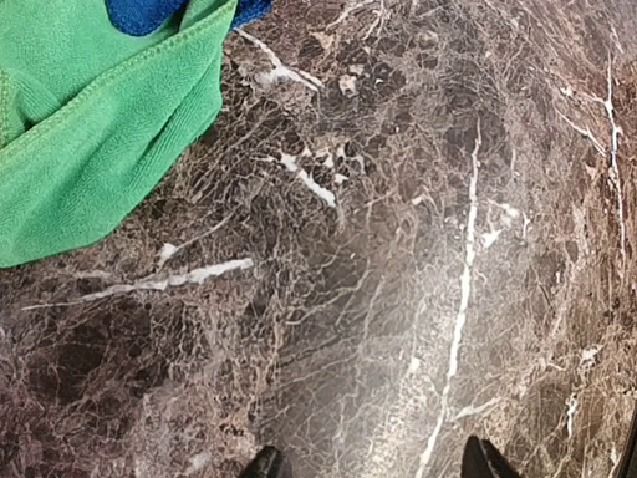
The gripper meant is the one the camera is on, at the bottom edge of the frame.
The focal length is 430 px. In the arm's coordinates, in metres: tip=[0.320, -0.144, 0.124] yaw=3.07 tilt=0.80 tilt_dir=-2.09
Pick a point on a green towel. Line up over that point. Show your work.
Green towel: pixel (80, 135)
Where the gripper would land: (282, 412)
Offset right in the picture ~ -0.101 m
Offset up in the picture ~ 0.108 m
Picture right, in the arm's axes = (cos(yaw), sin(yaw)) = (cos(3.07), sin(3.07)) = (-0.997, 0.072)
Picture up, in the arm's axes = (-sin(yaw), cos(yaw)) = (-0.072, -0.997)
Move = offset right * picture right + offset up * picture up = -0.101 * (-0.997, 0.072) + 0.108 * (-0.072, -0.997) = (0.093, -0.115) m
New position = tip + move = (0.320, -0.144) + (0.093, -0.115) = (0.413, -0.259) m
Length of the move = sqrt(0.093**2 + (-0.115)**2) = 0.148 m
Lined up before moving (within 0.02 m)? 0.148 >= 0.02, so no
